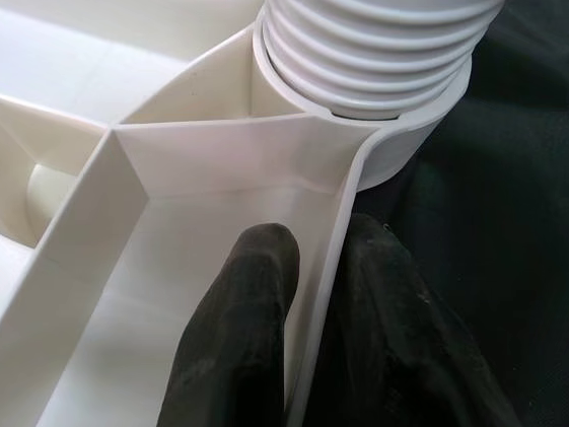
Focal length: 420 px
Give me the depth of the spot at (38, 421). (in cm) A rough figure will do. 11 cm
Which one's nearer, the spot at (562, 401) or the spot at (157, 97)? the spot at (562, 401)
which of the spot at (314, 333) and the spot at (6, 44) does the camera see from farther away the spot at (6, 44)
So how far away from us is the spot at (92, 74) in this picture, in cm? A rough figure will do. 16 cm
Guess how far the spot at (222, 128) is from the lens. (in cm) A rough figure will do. 11 cm
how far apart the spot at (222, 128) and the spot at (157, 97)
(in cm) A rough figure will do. 3 cm
